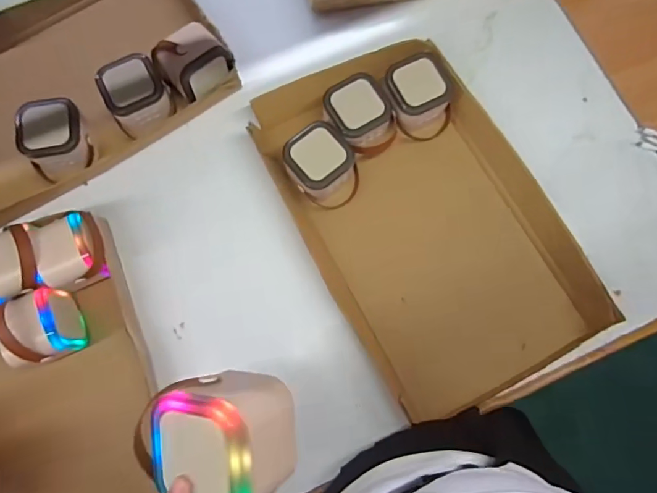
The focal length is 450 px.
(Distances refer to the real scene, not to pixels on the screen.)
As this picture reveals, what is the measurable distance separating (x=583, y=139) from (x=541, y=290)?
26.4 centimetres

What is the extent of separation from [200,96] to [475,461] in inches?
24.13

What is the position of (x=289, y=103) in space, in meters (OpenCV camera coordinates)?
(-0.060, -0.222, 0.700)

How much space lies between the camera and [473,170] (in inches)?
27.15

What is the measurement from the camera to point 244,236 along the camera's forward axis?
2.288ft

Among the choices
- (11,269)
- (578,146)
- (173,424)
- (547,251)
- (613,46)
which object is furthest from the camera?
(613,46)

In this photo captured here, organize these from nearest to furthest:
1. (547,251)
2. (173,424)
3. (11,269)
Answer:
1. (173,424)
2. (11,269)
3. (547,251)

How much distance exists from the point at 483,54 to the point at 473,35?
0.116ft

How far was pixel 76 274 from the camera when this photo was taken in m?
0.59

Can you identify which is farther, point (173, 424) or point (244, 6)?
point (244, 6)

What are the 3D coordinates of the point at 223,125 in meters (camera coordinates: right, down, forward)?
(-0.166, -0.191, 0.712)

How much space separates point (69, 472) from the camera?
678 mm

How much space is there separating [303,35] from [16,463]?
0.77 m

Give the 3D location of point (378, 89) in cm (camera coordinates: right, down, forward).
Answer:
(7.5, -23.7, 68.1)

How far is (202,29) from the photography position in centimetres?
66.4

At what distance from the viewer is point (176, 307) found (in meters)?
0.67

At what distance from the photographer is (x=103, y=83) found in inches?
25.68

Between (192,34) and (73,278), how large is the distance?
384mm

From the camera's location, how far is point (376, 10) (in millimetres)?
760

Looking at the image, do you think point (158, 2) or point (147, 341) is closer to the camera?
point (147, 341)

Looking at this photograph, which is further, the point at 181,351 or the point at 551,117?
the point at 551,117

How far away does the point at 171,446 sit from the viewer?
1.086 feet

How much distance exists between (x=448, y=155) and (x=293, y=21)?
34.5 centimetres
